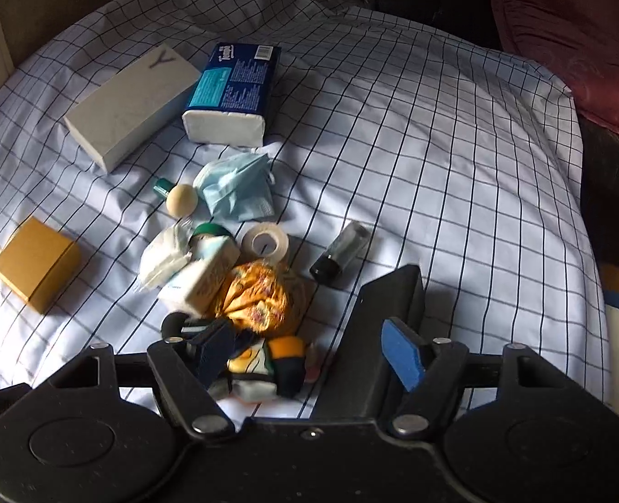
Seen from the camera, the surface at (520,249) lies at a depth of 34.1 centimetres.
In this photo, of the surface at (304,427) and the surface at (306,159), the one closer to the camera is the surface at (304,427).
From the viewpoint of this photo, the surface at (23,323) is 26.4 centimetres away.
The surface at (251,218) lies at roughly 36.5 centimetres from the camera.
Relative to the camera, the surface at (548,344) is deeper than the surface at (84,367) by 20.7 centimetres.
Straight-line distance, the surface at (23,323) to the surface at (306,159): 38.7 centimetres.
